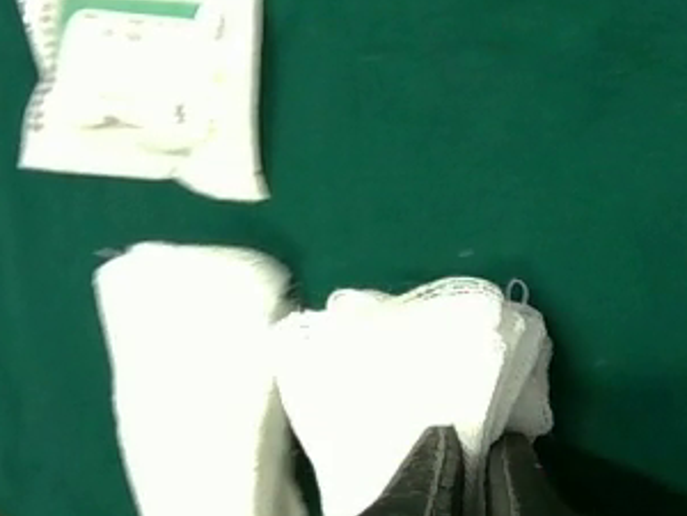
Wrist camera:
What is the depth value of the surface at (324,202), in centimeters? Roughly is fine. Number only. 18
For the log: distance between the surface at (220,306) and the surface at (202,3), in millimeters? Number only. 72
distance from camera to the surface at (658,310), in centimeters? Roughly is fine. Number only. 12
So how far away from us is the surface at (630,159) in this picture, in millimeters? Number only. 123
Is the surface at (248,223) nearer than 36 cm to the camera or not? Yep
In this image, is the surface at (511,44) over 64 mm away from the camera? Yep
